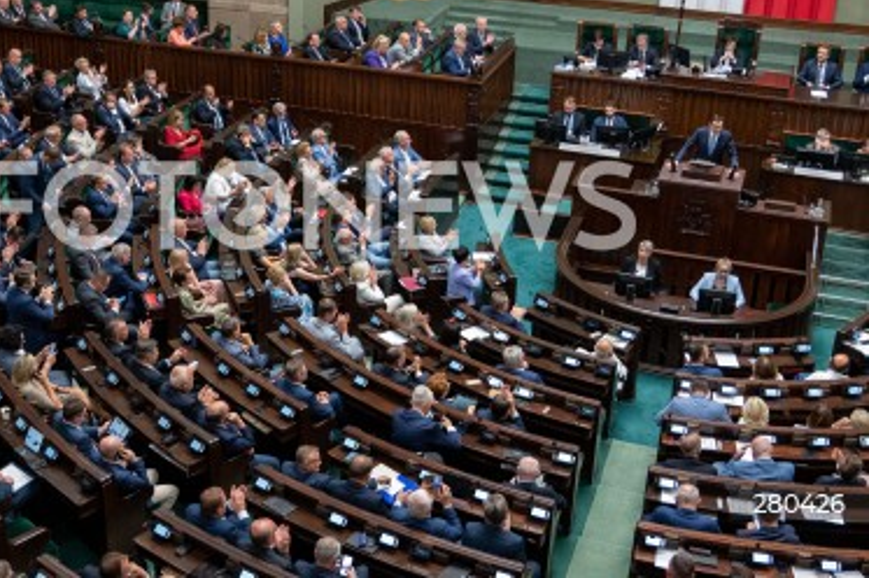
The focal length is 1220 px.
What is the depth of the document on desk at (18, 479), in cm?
741.0
